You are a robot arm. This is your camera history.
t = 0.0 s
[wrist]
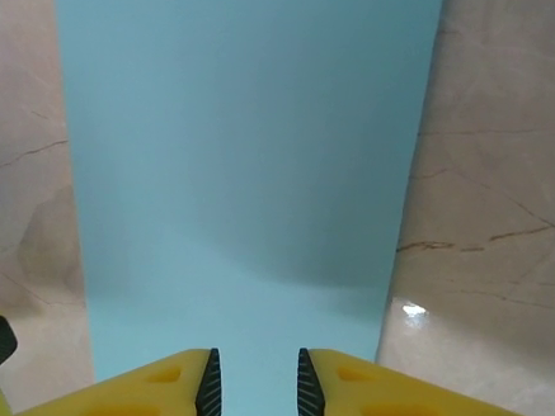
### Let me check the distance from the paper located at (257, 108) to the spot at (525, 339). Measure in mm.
68 mm.

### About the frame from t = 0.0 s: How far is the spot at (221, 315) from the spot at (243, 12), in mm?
76 mm.

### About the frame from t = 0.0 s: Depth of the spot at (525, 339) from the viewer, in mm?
95 mm.

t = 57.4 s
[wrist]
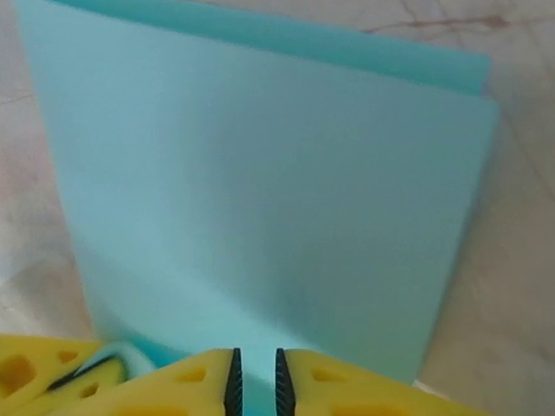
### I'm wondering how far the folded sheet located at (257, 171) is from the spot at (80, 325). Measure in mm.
110 mm.

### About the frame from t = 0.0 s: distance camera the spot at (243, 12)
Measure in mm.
98 mm.

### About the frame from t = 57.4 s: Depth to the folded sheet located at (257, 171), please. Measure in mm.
88 mm.

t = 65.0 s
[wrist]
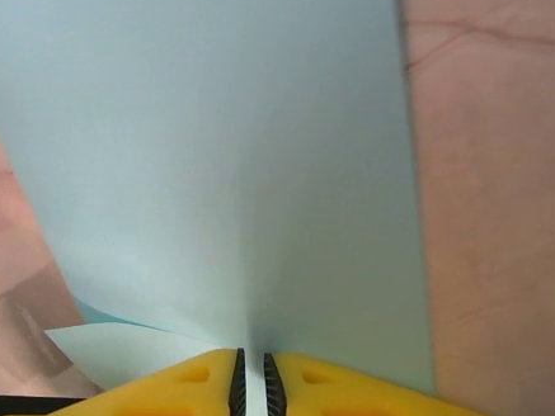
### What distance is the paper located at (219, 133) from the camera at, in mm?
75 mm.

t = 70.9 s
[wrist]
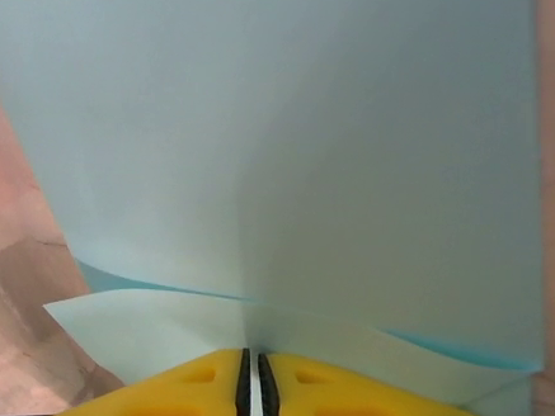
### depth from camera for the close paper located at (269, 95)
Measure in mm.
65 mm.

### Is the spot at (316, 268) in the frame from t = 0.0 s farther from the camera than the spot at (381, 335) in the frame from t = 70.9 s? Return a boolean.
True

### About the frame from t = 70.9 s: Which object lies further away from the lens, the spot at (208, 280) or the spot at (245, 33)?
The spot at (208, 280).

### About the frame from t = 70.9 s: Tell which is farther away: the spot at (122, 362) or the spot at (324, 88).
The spot at (122, 362).

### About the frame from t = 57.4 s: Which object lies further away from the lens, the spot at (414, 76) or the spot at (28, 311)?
The spot at (28, 311).

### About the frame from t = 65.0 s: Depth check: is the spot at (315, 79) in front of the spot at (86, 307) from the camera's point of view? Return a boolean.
True

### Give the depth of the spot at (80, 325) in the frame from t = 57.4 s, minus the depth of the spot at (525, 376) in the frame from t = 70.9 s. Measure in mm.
103 mm.

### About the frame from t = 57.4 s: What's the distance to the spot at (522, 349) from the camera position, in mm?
75 mm.

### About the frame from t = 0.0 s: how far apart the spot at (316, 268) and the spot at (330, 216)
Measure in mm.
14 mm.

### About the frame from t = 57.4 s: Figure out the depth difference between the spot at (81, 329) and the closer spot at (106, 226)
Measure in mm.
43 mm.

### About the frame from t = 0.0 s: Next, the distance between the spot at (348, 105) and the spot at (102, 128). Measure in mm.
69 mm.

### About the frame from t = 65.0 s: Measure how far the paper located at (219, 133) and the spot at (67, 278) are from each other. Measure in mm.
83 mm.

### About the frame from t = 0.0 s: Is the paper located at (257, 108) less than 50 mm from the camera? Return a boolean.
False

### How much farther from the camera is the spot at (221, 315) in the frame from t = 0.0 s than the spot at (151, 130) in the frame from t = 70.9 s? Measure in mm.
50 mm.

